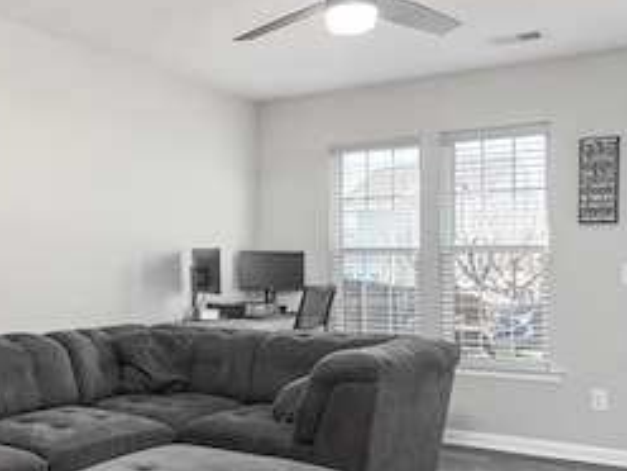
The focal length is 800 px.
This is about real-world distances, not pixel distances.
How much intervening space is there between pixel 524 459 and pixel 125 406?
2614mm

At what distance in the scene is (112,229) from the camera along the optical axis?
482cm

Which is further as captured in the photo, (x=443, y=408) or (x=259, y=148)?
(x=259, y=148)

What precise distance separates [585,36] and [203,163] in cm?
250

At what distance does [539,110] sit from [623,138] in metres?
0.51

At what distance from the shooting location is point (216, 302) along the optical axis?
5464 mm

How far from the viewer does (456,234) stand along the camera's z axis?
5.71 m

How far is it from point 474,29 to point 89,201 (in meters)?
2.36

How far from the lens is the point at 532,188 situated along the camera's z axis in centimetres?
550

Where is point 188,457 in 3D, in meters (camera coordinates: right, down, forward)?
(-0.45, 0.78, 2.78)

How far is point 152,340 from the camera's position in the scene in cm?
455

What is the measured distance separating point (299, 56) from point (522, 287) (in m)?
2.07

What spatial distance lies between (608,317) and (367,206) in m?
1.73

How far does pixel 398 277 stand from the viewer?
5888mm

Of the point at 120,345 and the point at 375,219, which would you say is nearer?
the point at 120,345

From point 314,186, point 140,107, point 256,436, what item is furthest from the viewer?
point 314,186

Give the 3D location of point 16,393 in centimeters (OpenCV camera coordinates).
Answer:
(-141, 75, 360)

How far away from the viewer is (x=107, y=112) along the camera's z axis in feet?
15.8

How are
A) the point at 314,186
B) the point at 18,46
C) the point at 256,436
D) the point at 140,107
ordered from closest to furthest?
the point at 256,436, the point at 18,46, the point at 140,107, the point at 314,186

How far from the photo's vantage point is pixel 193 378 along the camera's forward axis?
452 cm

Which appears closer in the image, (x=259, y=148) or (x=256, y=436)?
(x=256, y=436)

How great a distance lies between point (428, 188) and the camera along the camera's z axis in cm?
576

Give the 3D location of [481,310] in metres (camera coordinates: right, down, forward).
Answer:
(1.07, 0.50, 5.61)
